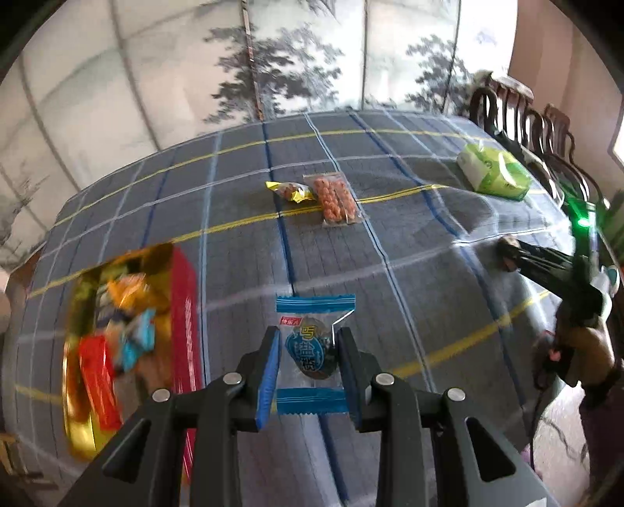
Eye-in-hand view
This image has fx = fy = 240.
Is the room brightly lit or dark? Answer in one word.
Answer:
Bright
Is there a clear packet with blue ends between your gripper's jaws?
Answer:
Yes, a clear packet with blue ends is between the jaws.
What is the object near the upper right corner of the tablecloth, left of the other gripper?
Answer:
A green packet
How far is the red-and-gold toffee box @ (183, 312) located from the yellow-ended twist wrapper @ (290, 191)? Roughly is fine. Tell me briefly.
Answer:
Looks like 8 in.
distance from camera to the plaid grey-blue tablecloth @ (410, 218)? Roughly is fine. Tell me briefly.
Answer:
Looks like 12 in.
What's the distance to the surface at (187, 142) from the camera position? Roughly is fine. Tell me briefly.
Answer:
Looks like 18 in.
